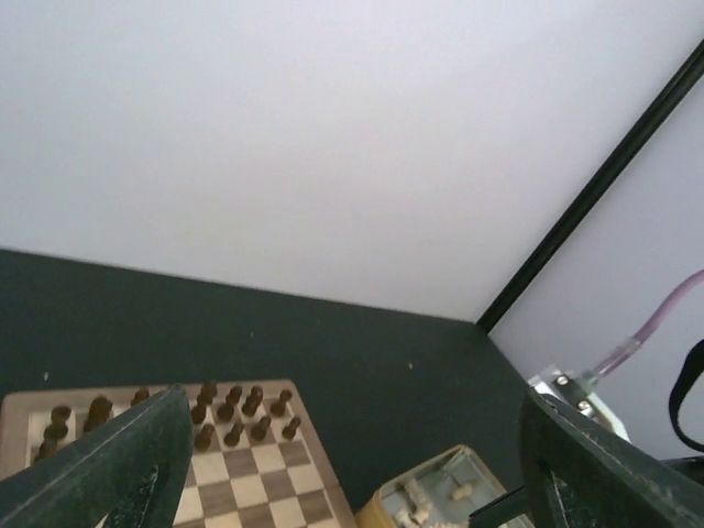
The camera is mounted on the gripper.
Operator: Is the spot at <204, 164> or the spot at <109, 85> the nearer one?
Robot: the spot at <109, 85>
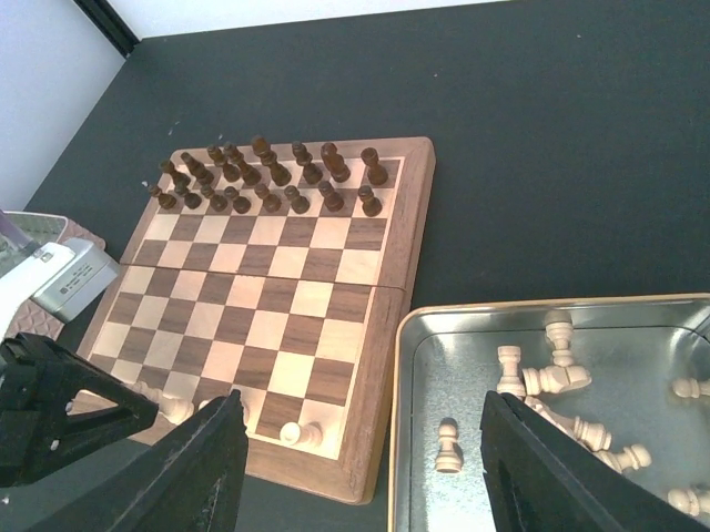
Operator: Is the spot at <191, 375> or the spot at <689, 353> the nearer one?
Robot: the spot at <689, 353>
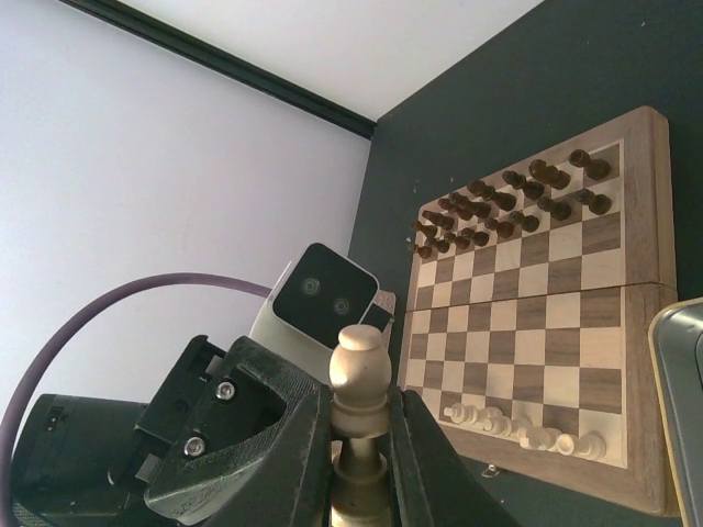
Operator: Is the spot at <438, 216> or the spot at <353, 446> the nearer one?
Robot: the spot at <353, 446>
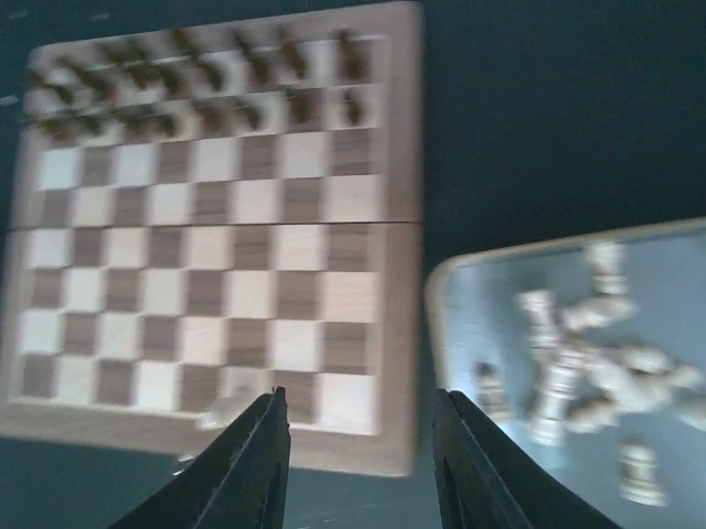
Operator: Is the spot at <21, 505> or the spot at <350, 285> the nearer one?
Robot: the spot at <350, 285>
